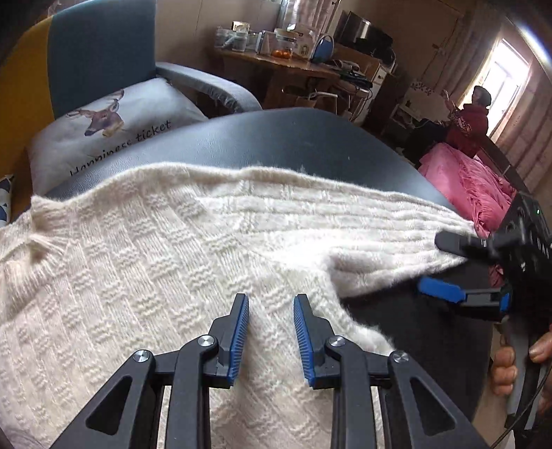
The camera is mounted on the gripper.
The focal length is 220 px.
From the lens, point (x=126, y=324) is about 94 mm away.
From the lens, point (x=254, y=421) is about 79 mm away.
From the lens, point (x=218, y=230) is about 149 mm away.
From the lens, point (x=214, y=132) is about 261 mm away.
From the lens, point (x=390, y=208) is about 234 mm away.
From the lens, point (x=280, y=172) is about 200 mm away.
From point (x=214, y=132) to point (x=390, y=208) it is 243 mm.
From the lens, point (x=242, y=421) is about 78 mm away.
